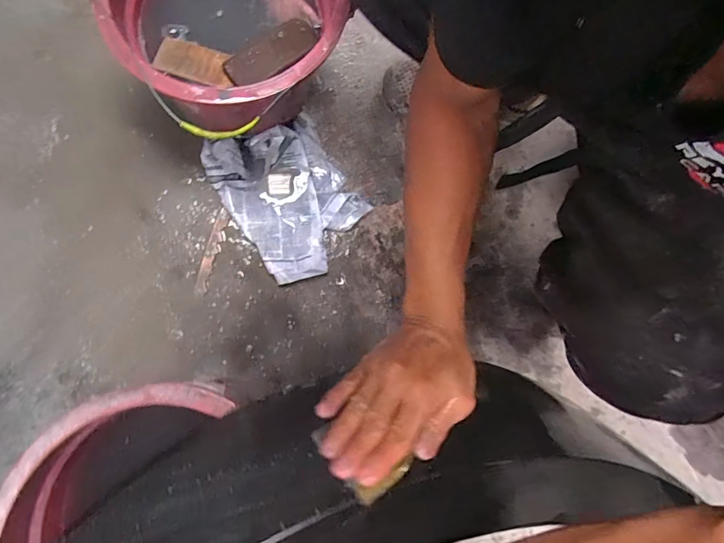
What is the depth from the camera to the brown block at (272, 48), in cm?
51.6
